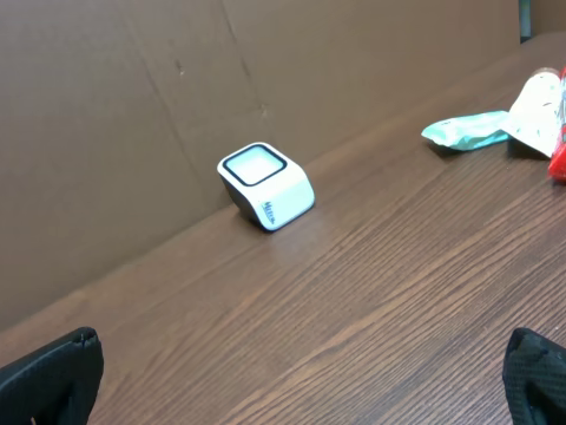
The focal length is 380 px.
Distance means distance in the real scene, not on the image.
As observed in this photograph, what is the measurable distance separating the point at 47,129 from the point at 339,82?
0.469 m

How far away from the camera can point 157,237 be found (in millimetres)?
626

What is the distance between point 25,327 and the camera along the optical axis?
1.765 ft

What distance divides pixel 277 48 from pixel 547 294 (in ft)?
1.715

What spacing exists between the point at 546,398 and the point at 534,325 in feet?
0.798

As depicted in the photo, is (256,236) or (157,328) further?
(256,236)

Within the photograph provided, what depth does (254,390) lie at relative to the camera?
31.1 centimetres

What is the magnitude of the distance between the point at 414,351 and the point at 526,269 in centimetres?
12.3

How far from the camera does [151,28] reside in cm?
54.3

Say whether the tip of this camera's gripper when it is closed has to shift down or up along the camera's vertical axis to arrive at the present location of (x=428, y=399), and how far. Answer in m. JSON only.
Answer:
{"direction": "down", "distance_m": 0.092}

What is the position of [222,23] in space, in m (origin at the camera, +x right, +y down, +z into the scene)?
(-0.091, -0.286, 0.581)

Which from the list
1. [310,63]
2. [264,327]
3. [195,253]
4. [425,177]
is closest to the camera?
[264,327]

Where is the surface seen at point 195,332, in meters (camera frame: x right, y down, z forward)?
(-0.091, 0.124, 0.401)

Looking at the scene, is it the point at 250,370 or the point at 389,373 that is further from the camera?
the point at 250,370

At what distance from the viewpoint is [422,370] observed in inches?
10.73

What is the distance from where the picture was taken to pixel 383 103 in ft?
2.459

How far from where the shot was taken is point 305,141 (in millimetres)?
697

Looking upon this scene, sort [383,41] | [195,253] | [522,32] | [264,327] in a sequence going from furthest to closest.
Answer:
[522,32] > [383,41] > [195,253] > [264,327]

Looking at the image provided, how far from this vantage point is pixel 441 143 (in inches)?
20.40

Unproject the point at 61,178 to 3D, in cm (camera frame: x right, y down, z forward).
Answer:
(-31.0, -4.7, 54.6)

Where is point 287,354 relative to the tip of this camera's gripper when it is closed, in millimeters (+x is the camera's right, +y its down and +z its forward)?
(1, 88, 234)

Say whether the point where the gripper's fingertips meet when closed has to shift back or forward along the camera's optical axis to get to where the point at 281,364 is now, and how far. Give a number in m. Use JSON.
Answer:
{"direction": "forward", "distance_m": 0.228}

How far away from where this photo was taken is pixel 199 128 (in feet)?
1.999

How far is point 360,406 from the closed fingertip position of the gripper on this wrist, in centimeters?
20.6

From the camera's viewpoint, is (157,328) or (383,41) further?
(383,41)

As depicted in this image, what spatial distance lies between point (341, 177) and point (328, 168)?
0.183ft

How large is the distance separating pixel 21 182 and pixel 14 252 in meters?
0.100
